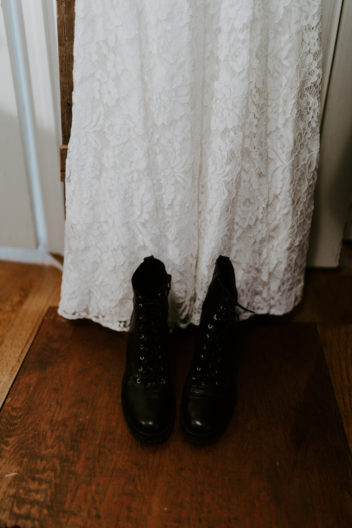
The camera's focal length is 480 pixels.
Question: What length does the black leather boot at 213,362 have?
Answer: 0.300 meters

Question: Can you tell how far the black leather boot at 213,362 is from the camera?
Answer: 0.775 meters

